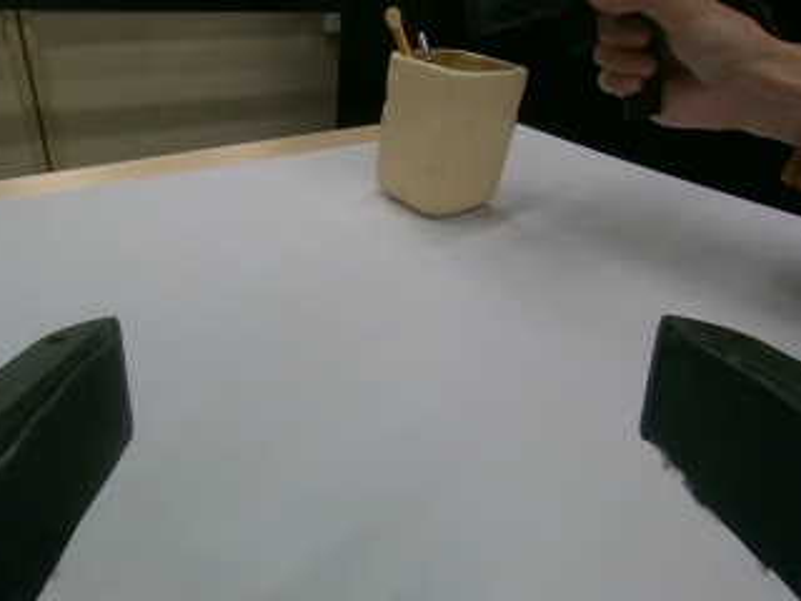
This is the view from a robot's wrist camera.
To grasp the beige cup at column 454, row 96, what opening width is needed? Approximately 9.5 cm.
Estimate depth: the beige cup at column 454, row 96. Approximately 37.1 cm.
